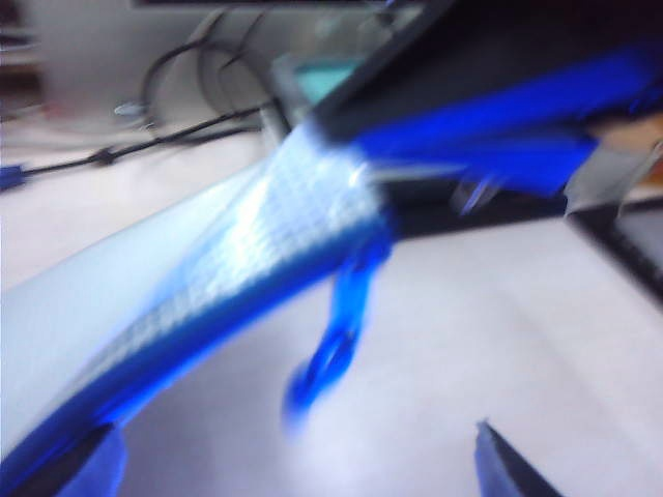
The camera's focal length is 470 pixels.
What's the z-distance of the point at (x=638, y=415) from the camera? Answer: 0.338 m
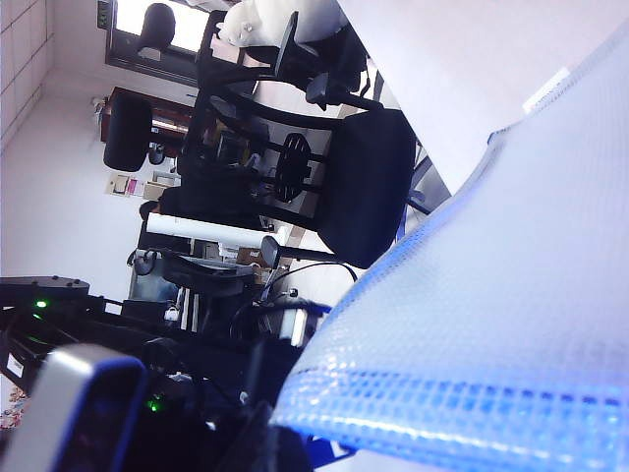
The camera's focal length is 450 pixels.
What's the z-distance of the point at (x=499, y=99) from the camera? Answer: 0.391 m
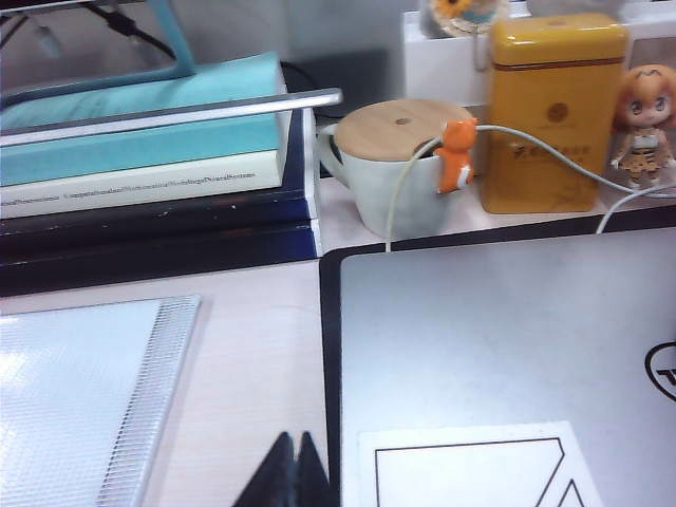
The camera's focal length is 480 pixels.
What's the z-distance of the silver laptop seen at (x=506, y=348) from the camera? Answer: 0.243 m
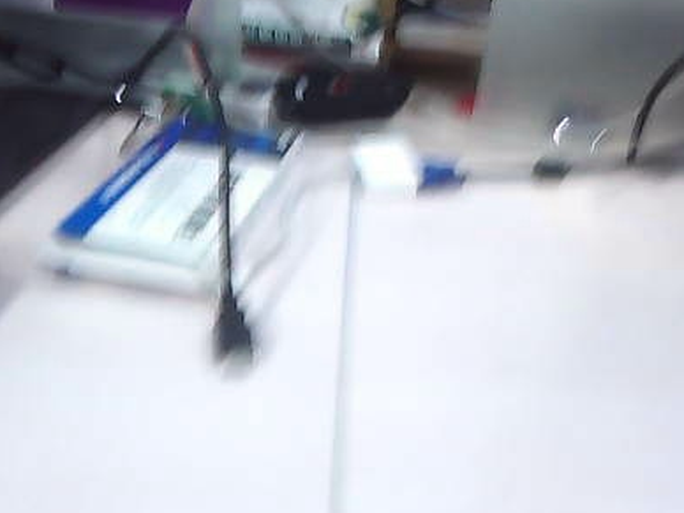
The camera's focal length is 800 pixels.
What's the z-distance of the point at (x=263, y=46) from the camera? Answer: 0.682 m
